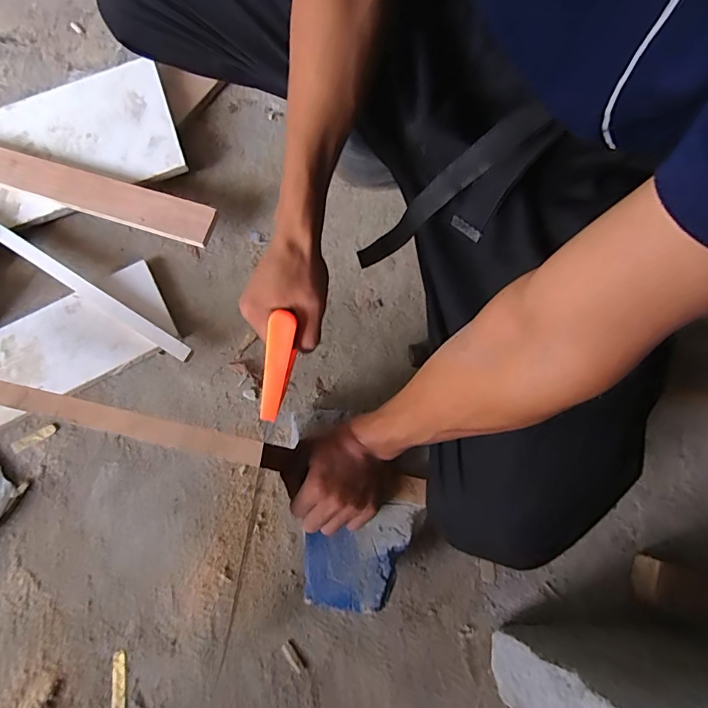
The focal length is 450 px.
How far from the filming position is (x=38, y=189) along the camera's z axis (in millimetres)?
609

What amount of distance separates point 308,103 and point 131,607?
0.576 meters

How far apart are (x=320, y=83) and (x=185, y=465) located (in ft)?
1.522

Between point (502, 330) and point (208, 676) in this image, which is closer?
point (502, 330)

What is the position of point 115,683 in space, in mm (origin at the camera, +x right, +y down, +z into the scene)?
(-272, 372, 502)

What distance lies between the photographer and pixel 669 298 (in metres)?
0.204

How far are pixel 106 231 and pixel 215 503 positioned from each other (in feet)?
1.451

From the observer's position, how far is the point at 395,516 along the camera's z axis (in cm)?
49.5

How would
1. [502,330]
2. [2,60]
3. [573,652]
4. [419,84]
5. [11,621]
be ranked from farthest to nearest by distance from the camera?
[2,60] → [11,621] → [573,652] → [419,84] → [502,330]

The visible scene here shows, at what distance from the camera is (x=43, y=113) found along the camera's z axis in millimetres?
666

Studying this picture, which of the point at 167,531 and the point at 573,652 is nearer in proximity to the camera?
the point at 573,652

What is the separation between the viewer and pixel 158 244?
64.4cm

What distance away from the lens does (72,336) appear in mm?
584

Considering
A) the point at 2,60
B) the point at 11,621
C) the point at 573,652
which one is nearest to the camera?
the point at 573,652

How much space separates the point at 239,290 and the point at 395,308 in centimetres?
22.6

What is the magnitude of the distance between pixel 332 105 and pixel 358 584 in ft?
1.490

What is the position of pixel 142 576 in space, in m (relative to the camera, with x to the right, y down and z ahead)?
(-0.257, 0.266, 0.530)

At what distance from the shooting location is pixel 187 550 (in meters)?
0.541

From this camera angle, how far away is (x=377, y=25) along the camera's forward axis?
341 mm

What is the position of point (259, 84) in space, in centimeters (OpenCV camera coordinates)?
(-10.4, -29.1, 46.1)

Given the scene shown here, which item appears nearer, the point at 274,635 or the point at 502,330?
the point at 502,330

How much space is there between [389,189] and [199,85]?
37.7cm

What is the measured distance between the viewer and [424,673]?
52.5 cm
